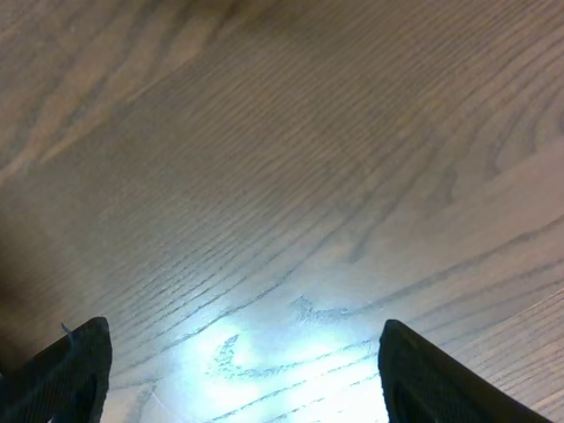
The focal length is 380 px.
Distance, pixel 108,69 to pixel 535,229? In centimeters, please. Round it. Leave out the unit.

32

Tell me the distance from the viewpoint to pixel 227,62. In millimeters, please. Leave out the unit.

252

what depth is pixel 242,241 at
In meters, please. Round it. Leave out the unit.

0.27

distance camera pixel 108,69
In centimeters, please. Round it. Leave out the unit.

25

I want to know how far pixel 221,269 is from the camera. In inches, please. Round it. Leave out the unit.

11

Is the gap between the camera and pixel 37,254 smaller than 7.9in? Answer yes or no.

no

